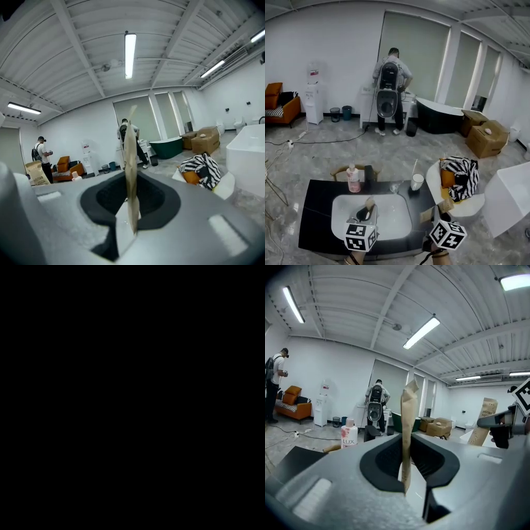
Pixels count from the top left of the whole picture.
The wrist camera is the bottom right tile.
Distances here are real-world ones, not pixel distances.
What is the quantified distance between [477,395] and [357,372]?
599.2cm

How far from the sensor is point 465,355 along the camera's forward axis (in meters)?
1.922

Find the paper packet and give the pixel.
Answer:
(408, 420)

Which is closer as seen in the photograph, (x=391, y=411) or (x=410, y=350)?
(x=410, y=350)

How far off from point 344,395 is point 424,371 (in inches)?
139.31

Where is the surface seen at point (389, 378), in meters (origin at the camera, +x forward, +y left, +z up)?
(3.209, 0.341, 0.807)

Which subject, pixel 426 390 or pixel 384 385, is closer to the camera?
pixel 384 385

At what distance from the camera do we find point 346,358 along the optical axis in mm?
2387

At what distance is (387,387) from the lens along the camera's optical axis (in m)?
3.181

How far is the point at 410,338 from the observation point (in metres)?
1.599

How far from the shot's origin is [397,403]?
3370 mm

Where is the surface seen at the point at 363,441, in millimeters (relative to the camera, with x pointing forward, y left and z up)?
(1700, 847, -1046)

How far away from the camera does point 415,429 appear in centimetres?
289.5

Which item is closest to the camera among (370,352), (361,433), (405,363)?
(361,433)

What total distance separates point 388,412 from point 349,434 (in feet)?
7.298

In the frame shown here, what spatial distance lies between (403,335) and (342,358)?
2148 millimetres

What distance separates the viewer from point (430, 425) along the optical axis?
2.580m

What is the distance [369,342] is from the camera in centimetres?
244.3
